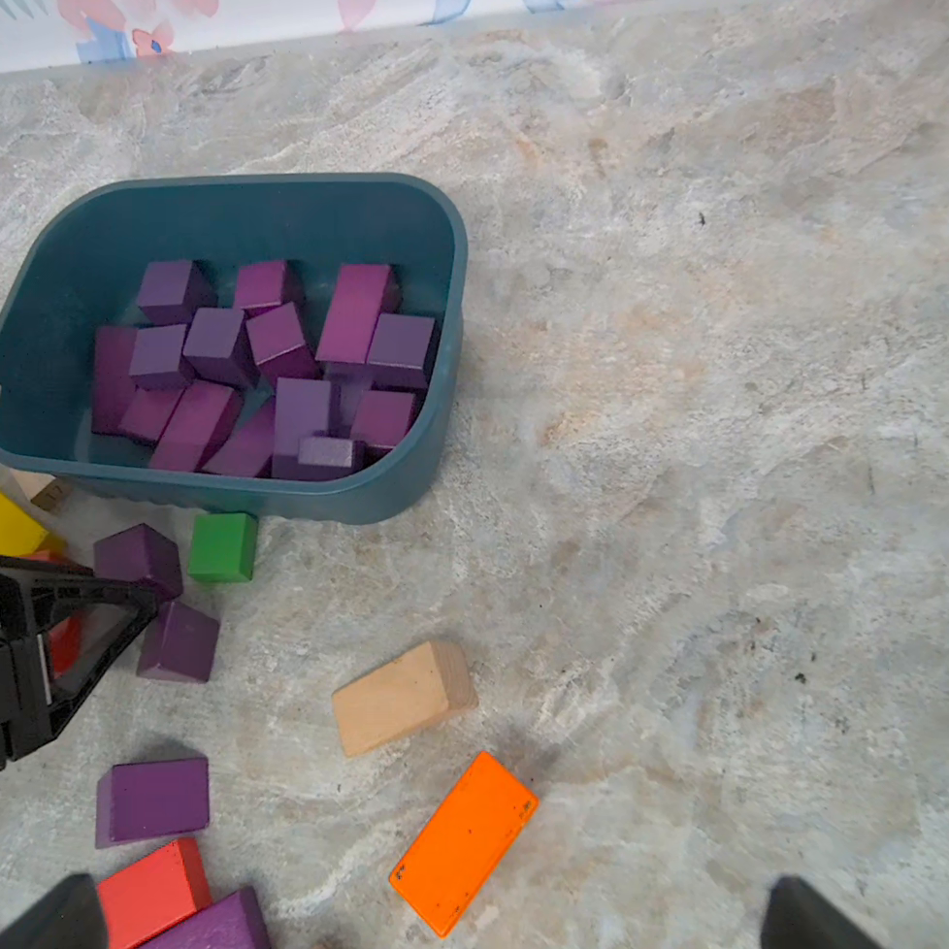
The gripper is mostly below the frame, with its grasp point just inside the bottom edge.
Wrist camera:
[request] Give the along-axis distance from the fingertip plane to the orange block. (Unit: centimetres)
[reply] 12.4 cm
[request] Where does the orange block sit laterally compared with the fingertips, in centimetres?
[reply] right: 0.5 cm
